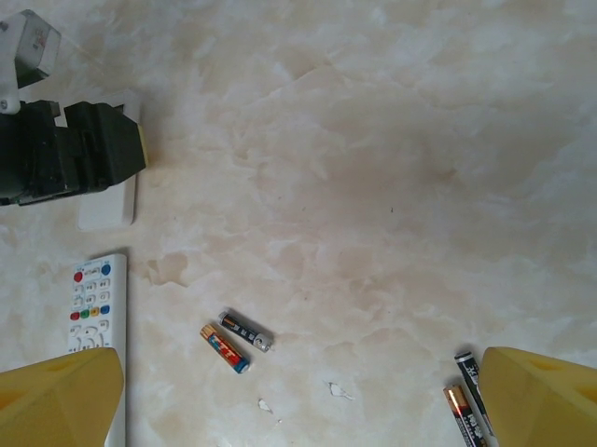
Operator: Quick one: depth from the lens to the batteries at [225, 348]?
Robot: 25.4 cm.
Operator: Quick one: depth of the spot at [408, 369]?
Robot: 21.8 cm.
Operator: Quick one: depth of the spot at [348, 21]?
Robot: 28.7 cm.
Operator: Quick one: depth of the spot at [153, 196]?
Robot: 31.8 cm.
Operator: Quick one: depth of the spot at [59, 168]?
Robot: 22.8 cm.
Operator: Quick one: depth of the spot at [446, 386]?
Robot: 20.9 cm.
